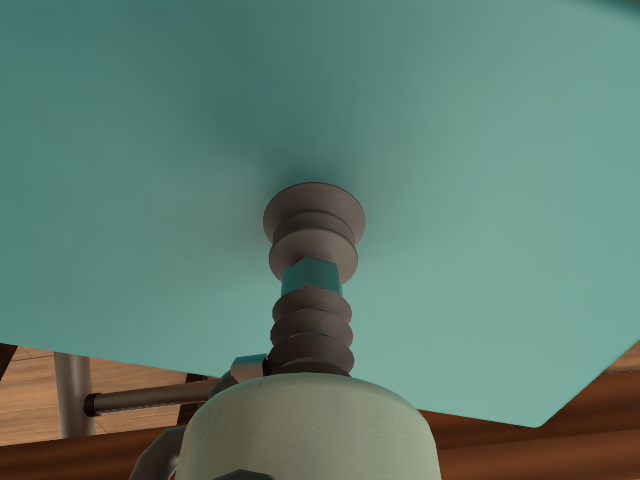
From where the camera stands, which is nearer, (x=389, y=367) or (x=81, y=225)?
(x=81, y=225)

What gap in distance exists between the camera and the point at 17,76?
0.101 m

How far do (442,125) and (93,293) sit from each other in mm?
102

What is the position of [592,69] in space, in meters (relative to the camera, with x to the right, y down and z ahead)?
(0.053, -0.033, 0.099)

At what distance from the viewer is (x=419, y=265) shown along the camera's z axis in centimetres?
13.5

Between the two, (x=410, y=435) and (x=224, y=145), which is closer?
(x=410, y=435)

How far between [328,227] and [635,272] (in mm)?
85

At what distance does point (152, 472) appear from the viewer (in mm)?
83

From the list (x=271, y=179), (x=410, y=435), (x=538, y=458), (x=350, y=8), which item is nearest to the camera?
(x=410, y=435)

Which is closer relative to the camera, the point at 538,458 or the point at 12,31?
the point at 12,31

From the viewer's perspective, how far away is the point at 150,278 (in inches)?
5.45

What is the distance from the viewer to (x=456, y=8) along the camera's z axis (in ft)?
0.302

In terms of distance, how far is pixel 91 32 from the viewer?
0.311 ft

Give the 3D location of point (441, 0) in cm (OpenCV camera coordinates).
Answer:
(2.1, -4.2, 9.1)

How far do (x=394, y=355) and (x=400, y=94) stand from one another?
0.288 ft

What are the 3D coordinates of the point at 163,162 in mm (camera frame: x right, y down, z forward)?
(-35, -17, 114)

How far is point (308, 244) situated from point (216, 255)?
1.32 inches

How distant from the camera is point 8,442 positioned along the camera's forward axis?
6.669ft

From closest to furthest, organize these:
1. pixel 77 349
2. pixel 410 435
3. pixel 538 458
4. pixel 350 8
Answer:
1. pixel 410 435
2. pixel 350 8
3. pixel 77 349
4. pixel 538 458

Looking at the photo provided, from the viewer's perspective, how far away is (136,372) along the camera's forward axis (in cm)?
171.7

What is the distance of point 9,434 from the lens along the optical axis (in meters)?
1.990

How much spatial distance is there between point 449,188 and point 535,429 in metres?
0.537

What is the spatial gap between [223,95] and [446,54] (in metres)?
0.044
